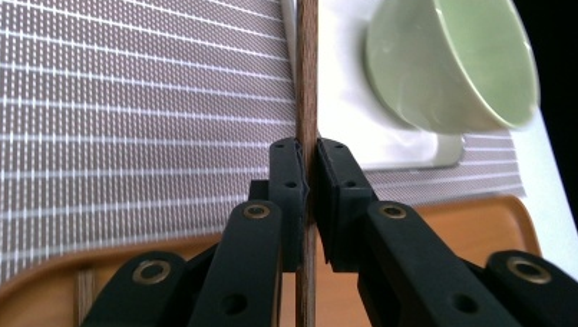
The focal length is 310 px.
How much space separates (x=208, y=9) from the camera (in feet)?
0.512

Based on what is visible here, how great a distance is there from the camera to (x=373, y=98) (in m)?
0.209

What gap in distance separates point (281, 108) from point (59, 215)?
0.356ft

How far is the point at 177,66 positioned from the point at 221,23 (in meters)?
0.037

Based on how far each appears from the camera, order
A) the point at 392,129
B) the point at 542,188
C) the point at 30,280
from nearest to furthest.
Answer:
the point at 30,280 → the point at 392,129 → the point at 542,188

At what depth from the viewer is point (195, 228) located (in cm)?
12.8

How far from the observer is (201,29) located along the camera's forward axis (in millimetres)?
151

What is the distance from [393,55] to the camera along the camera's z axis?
0.564ft

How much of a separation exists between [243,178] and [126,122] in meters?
0.054

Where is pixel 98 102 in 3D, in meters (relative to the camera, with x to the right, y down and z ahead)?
(-0.073, -0.023, 0.118)

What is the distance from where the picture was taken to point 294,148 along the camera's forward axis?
0.328ft

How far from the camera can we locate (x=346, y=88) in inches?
7.74

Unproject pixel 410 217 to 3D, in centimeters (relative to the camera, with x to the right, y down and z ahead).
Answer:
(2.8, 1.2, 7.2)

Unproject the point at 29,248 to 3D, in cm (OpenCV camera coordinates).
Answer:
(-8.3, 2.7, 9.7)

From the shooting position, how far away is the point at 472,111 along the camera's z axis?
157mm

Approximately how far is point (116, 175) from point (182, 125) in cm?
3.4

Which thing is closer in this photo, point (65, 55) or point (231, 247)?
point (231, 247)

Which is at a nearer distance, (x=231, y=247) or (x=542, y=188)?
(x=231, y=247)

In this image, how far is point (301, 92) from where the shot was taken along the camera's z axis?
10.7 cm

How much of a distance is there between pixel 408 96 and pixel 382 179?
5.4cm

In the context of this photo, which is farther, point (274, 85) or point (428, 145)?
point (428, 145)

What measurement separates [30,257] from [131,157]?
45 millimetres

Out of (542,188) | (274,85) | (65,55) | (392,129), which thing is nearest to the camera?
(65,55)
